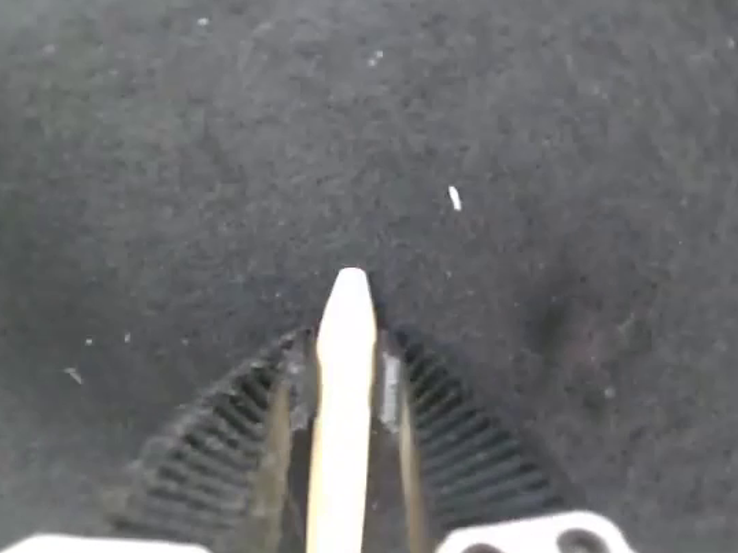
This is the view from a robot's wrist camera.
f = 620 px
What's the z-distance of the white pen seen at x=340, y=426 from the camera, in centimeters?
12.8

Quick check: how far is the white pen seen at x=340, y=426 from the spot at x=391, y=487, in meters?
0.023

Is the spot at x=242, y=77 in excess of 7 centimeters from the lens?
yep

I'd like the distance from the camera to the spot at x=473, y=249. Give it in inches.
4.9

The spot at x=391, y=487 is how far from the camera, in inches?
5.5

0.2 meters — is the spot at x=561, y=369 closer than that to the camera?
yep

